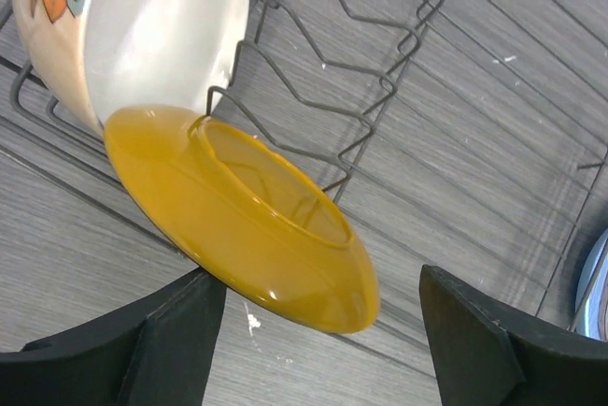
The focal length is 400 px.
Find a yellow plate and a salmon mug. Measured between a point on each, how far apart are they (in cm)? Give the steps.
Yellow plate: at (227, 198), depth ~ 14.2 cm
Salmon mug: at (122, 53), depth ~ 18.3 cm
Offset across the image ~ 9.0 cm
Depth offset = 18.3 - 14.2 = 4.1 cm
Straight-line distance = sqrt(offset across the image**2 + depth offset**2) = sqrt(9.0**2 + 4.1**2) = 9.9 cm
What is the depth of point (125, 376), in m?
0.077
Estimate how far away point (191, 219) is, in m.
0.131
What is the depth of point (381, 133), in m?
0.303
